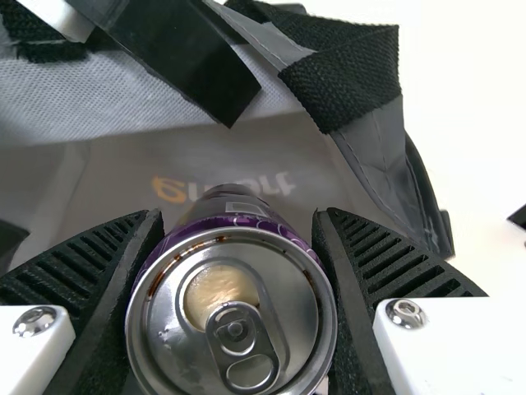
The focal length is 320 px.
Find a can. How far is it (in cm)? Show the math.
Position in the image: (231, 314)
Edge pixels: (134, 289), (331, 289)
Apparent size = 331 − 134 = 197 px
Real size ≈ 5.1 cm
Distance = focal length × real size ÷ apparent size = 320 × 5.1 ÷ 197 = 8.3 cm
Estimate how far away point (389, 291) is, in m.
0.076
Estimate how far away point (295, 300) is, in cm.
8.6
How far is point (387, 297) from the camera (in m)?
0.075
